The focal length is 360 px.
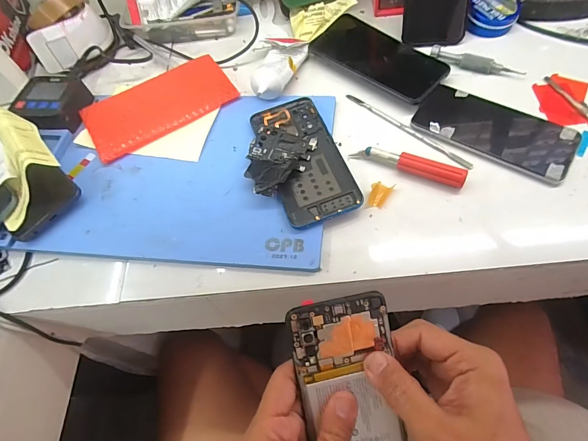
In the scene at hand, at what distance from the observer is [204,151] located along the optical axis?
0.406 meters

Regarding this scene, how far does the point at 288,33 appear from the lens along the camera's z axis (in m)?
0.511

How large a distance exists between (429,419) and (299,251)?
168 millimetres

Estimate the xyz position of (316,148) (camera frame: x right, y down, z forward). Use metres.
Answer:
(0.025, -0.078, 0.385)

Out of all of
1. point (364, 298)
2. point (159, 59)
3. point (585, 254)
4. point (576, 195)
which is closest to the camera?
point (364, 298)

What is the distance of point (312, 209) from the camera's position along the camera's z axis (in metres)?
0.349

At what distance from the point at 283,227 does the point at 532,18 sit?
1.433 ft

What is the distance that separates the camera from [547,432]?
388 millimetres

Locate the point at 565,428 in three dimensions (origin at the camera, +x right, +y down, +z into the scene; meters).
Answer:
(0.311, 0.238, 0.393)

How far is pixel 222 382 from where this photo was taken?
20.19 inches

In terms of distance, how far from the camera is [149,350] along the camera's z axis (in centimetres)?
56.2

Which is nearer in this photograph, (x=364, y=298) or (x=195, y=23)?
(x=364, y=298)

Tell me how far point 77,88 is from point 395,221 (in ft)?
1.371

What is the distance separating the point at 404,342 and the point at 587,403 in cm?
96.0

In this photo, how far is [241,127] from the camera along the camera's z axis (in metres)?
0.417

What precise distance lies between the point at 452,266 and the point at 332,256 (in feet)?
0.353

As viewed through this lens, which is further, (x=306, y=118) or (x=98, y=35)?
(x=98, y=35)

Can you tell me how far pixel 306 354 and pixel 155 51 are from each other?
462mm

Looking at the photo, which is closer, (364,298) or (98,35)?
(364,298)

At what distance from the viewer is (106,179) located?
0.402m

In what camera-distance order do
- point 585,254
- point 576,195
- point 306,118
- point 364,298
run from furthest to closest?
point 306,118 → point 576,195 → point 585,254 → point 364,298

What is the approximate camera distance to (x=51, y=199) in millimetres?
368

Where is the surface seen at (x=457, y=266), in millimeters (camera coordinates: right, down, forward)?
(146, 41, 310)
